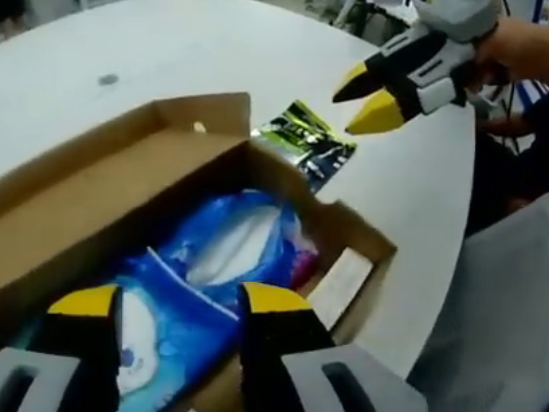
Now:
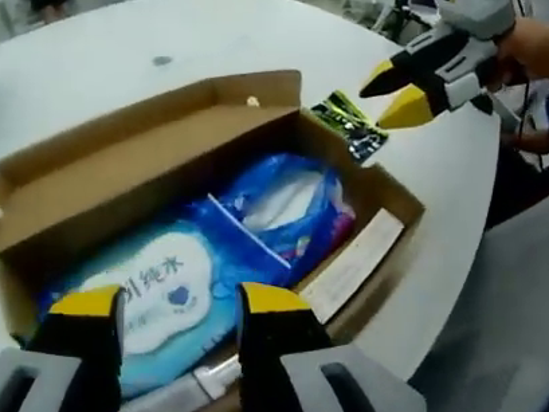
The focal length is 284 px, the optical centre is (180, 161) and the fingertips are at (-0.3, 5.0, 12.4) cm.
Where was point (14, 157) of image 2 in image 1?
out of view
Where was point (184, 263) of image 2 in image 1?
[127, 324]
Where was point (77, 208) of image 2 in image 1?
[20, 266]
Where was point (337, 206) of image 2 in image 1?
[296, 243]
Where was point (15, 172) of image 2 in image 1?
out of view
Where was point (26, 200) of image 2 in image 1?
out of view
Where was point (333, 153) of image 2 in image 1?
[287, 186]
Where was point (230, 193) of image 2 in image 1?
[172, 244]
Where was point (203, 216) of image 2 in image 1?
[143, 272]
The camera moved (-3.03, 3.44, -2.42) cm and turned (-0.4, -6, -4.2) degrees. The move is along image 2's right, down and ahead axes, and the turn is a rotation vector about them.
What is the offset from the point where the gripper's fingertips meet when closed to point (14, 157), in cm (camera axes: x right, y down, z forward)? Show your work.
Match in image 1: out of view, so can't triangulate
Estimated depth ~ 28.5 cm
Right of the camera ~ -19.1 cm
Down from the camera ~ -0.5 cm
Offset = (right, down, depth) - fingertips = (-19.1, -0.5, 28.5) - (-0.3, 5.0, 12.4) = (-18.8, -5.5, 16.1) cm
Between the fingers? no
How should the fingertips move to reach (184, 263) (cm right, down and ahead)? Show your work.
Match in image 1: (127, 324)
Lens distortion: too large to triangulate
Estimated depth ~ 20.1 cm
Right of the camera ~ 0.3 cm
Down from the camera ~ 7.5 cm
Offset = (right, down, depth) - fingertips = (0.3, 7.5, 20.1) - (-0.3, 5.0, 12.4) = (0.6, 2.5, 7.7) cm
Between the fingers? no
